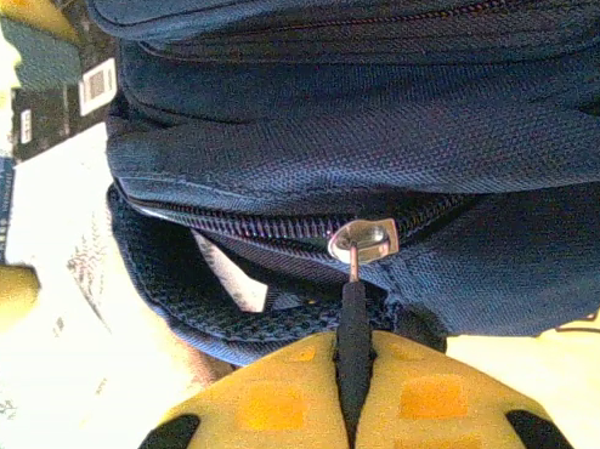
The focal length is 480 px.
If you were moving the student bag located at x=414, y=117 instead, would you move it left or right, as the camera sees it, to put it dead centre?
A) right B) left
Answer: B) left
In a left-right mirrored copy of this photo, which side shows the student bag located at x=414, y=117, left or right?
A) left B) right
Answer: A) left
